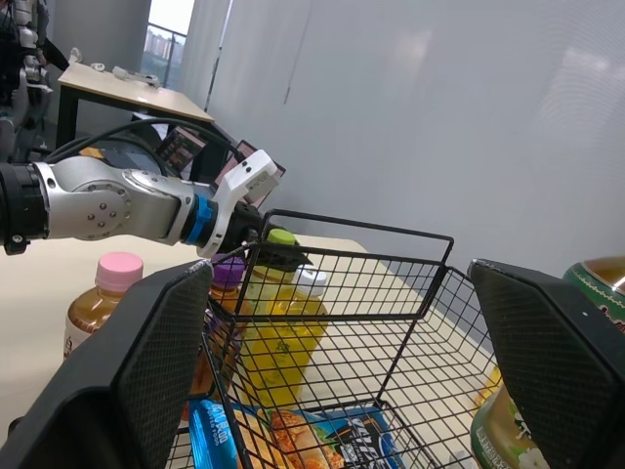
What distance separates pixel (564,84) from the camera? Depth: 69.6 centimeters.
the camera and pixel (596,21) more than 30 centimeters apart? yes
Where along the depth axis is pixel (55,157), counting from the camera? Approximately 30.0 centimeters.
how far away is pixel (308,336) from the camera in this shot The depth is 33.7 centimeters.
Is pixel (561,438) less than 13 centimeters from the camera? yes
